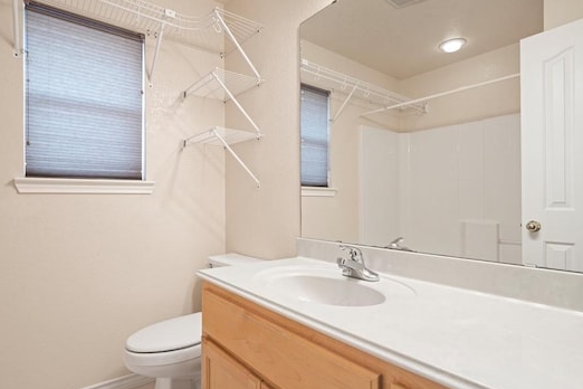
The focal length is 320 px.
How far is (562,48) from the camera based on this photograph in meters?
0.90

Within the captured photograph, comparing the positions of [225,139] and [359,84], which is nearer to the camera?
[359,84]

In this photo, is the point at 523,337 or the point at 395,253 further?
the point at 395,253

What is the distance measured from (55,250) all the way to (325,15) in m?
1.84

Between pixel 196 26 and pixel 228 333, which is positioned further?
pixel 196 26

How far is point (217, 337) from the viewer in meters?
1.14

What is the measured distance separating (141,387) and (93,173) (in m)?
1.31

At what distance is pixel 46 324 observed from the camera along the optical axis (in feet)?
5.25

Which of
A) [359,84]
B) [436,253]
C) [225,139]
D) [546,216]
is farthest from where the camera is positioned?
[225,139]

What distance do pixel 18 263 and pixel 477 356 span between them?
1.97 m

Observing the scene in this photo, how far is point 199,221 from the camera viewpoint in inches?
84.8

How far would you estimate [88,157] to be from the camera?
1750mm

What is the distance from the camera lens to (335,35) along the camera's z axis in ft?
4.99

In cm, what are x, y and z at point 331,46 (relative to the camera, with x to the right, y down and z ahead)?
(19, -71, 155)

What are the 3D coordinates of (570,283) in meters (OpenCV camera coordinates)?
(0.72, 0.23, 0.84)

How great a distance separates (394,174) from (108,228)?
1590mm

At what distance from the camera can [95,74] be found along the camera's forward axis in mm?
1786

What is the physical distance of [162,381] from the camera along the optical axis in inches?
61.7

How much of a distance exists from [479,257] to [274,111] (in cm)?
128

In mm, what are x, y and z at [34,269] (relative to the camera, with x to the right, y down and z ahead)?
(-1335, 391, 1576)

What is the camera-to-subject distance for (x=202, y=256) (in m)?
2.16

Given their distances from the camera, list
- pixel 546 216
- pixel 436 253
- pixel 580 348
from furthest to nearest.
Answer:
1. pixel 436 253
2. pixel 546 216
3. pixel 580 348

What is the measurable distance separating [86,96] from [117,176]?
18.3 inches
